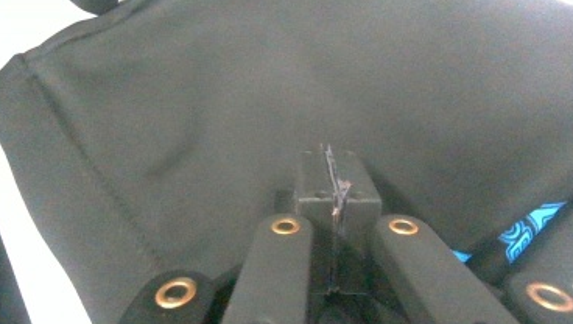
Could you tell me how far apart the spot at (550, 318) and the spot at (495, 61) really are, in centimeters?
Roughly 9.1 cm.
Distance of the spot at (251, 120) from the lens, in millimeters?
Roughly 131 mm.
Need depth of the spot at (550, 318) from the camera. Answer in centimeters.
Roughly 5.0 cm.
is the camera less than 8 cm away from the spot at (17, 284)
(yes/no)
No.
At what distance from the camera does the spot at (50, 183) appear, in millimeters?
Roughly 150 mm.
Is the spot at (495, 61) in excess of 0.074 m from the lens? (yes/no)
Yes.
